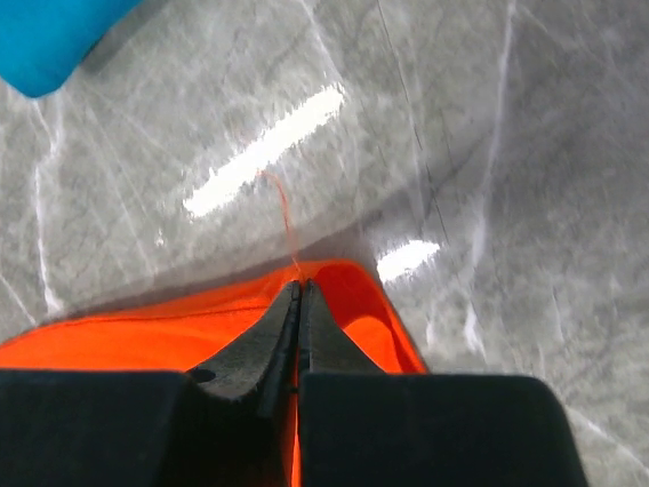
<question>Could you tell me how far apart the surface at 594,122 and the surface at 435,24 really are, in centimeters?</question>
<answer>Looks like 5.5 cm.</answer>
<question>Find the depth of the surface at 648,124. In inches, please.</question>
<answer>Approximately 5.0 in.</answer>
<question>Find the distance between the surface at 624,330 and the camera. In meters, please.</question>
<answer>Roughly 0.156 m.</answer>
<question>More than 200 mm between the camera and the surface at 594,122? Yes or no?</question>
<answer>no</answer>
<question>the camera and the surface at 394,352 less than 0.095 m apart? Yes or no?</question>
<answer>no</answer>
